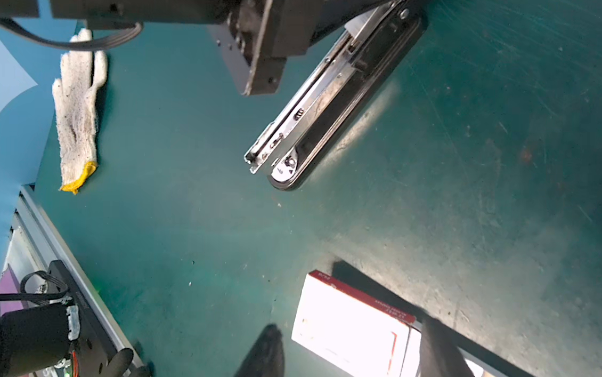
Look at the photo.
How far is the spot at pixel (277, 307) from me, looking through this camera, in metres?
0.277 m from the camera.
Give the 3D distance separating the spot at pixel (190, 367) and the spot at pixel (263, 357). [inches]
Roughly 11.3 in.
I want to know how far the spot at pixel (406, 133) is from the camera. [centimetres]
Depth: 21.0 cm.
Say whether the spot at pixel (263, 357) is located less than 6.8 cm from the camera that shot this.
No
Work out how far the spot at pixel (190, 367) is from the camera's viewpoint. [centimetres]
Estimated at 34.1 cm.
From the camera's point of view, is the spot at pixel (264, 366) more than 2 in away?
Yes
